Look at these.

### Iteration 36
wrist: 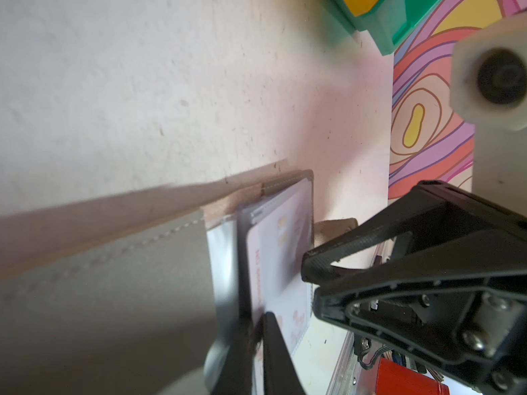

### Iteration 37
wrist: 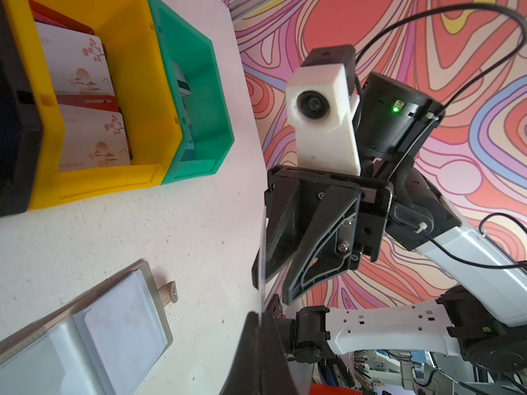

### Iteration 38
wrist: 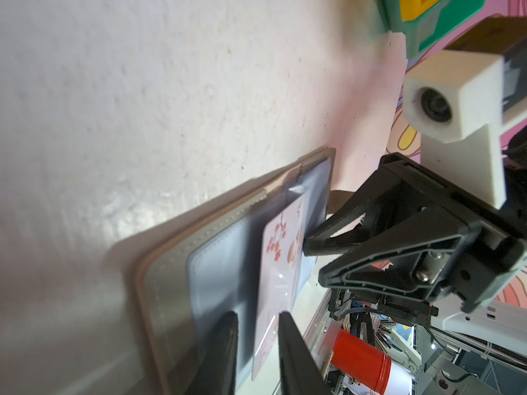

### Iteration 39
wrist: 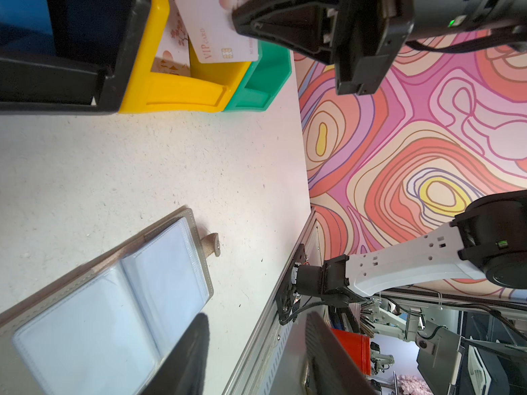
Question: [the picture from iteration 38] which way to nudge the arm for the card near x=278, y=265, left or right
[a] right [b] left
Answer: a

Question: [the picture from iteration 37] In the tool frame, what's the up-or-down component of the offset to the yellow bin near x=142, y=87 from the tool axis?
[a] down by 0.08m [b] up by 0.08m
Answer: b

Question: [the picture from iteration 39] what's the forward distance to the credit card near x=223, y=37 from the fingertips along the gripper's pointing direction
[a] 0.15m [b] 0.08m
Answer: a

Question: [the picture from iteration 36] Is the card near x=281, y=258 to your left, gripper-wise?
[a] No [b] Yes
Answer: a

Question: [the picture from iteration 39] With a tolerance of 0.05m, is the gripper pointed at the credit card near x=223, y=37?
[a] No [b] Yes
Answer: a

